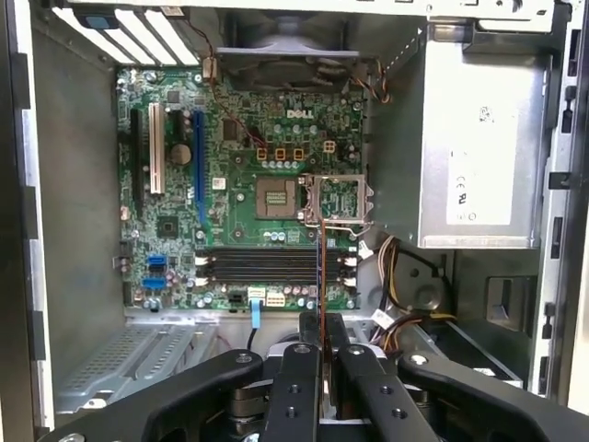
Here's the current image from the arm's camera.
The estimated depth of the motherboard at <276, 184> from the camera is 36.5 cm.
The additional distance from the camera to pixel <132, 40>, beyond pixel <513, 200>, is 5.6 cm.
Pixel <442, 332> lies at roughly 32.9 cm from the camera.
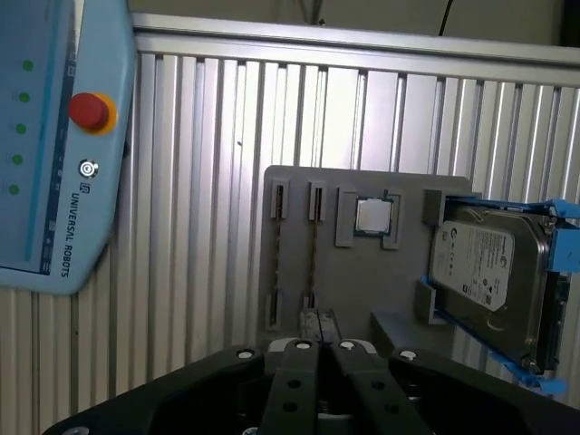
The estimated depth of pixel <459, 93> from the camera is 35.5 cm.
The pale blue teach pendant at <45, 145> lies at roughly 32.1 cm from the camera.
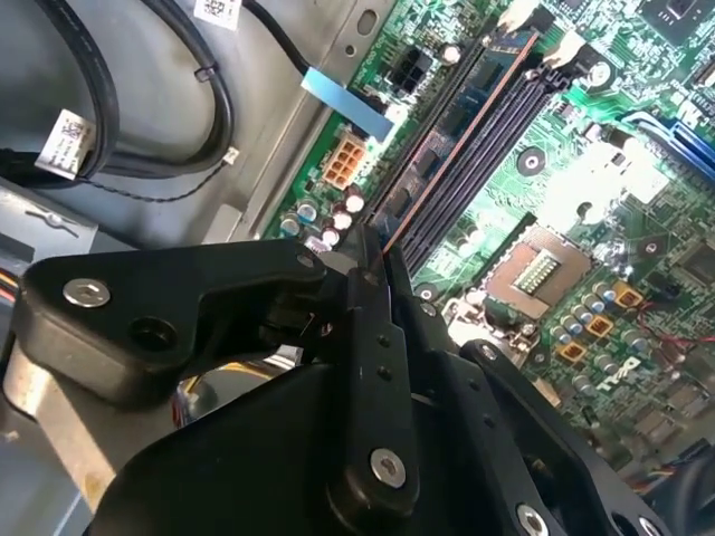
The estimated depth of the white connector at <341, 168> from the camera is 17.2 cm.
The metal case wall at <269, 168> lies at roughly 19.4 cm from the camera.
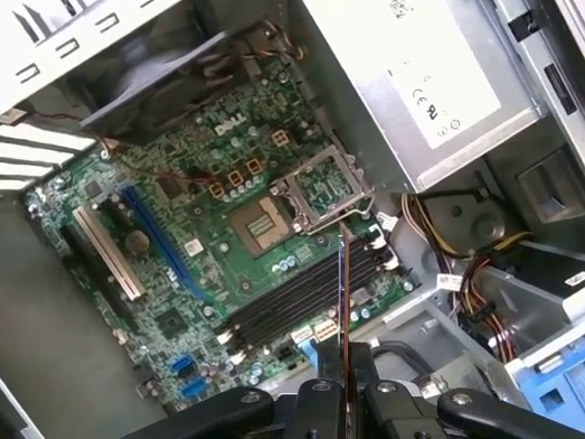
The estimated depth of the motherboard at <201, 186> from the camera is 37.0 cm.
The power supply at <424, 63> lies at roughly 22.4 cm from the camera.
